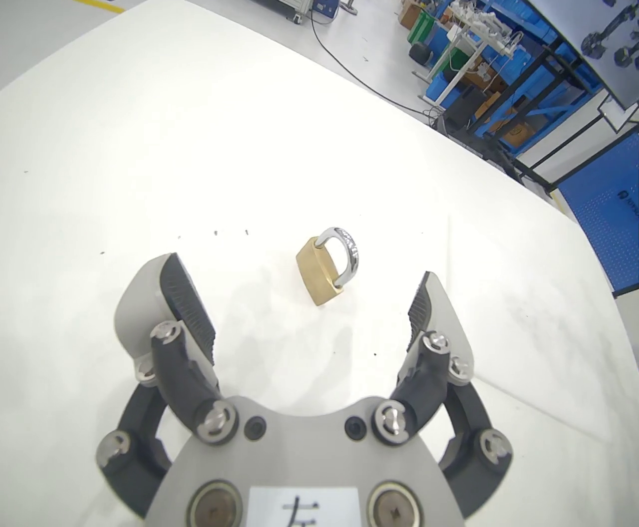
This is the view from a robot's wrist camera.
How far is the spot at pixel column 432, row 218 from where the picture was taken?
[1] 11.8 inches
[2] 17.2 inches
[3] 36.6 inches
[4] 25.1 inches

[1]

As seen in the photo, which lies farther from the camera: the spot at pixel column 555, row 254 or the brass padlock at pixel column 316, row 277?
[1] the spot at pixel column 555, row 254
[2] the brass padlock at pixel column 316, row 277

[1]

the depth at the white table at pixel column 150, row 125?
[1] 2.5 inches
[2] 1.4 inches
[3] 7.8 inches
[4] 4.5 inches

[3]

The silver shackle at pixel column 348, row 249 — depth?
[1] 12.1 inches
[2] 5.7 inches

[2]

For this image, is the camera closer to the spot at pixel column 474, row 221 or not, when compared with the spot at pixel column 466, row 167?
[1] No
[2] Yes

[2]

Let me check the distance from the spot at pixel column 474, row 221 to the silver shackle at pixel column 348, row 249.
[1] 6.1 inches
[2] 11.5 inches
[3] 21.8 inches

[2]

